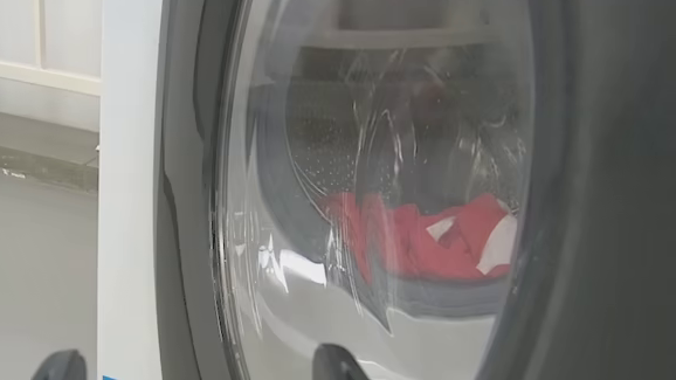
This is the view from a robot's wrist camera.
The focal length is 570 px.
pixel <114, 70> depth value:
18.7 inches.
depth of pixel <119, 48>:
18.5 inches.
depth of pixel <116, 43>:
18.5 inches.
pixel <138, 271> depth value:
21.1 inches.
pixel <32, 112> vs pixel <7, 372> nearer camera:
Pixel <7, 372>.
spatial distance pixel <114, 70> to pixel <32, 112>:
34.8 inches.
